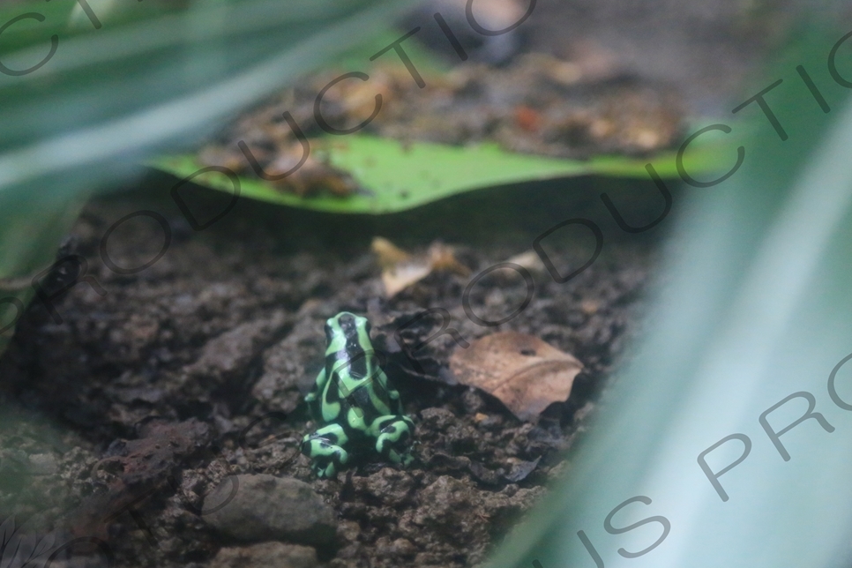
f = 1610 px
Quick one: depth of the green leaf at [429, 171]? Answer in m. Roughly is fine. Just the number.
0.42
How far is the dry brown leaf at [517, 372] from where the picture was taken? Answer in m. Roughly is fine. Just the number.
0.36
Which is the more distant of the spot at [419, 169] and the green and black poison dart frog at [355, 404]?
spot at [419, 169]
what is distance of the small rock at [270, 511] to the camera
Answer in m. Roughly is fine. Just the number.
0.34
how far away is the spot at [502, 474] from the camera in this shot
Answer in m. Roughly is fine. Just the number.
0.34
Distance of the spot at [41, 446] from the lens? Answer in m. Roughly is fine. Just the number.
0.34
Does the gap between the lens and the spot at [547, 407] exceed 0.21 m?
yes
